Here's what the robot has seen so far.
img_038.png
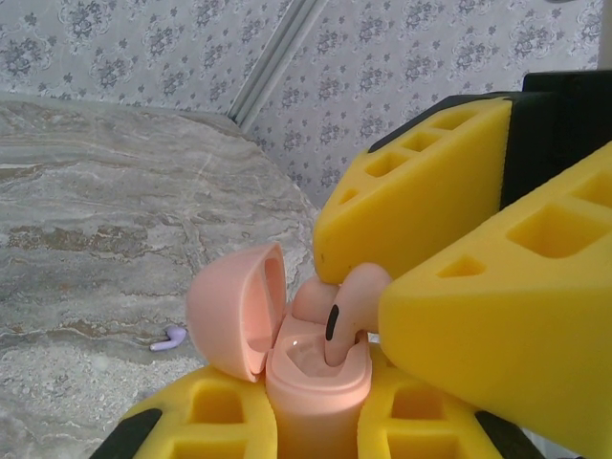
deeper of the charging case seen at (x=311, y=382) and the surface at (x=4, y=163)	The surface at (x=4, y=163).
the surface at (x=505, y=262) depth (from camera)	0.056m.
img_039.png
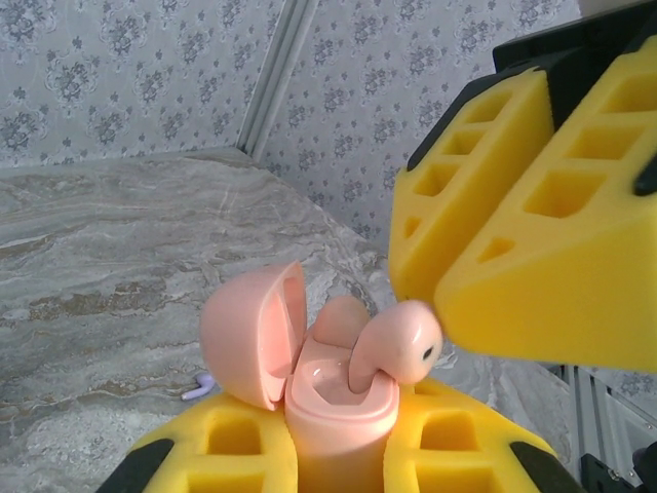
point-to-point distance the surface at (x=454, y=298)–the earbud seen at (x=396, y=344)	0.013m.
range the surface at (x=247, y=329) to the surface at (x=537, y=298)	0.047m.
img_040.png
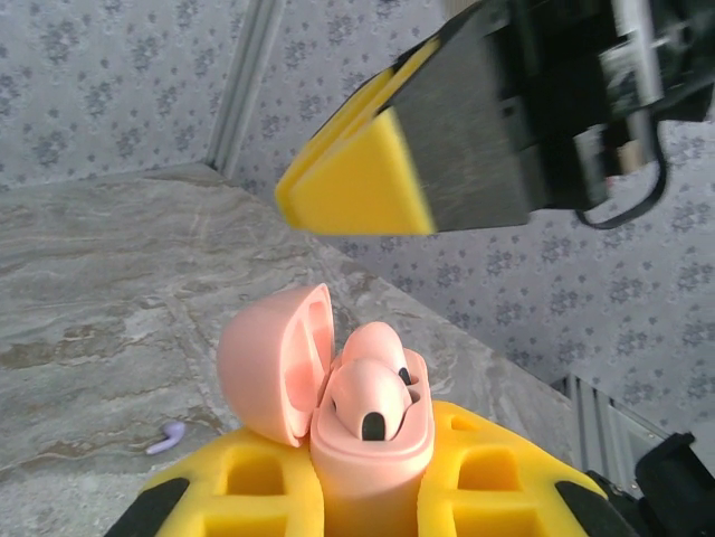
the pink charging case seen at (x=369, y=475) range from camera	0.063m.
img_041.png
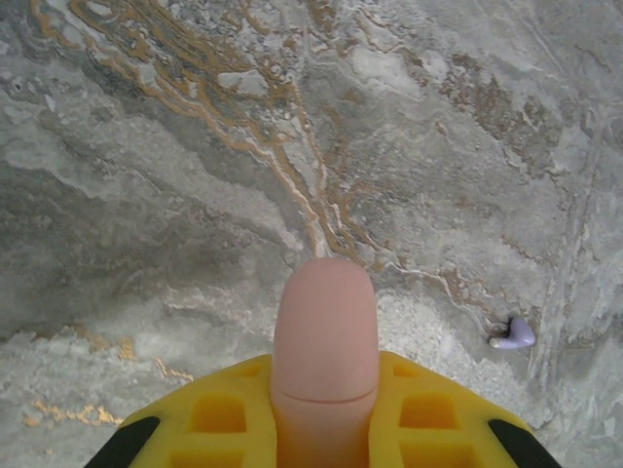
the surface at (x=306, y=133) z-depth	0.135m.
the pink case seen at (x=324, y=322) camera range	0.067m.
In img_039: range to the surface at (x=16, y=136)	0.472m.
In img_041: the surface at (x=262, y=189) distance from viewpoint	0.127m.
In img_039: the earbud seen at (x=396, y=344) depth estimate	0.070m.
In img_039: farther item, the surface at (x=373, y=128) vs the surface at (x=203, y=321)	The surface at (x=373, y=128).
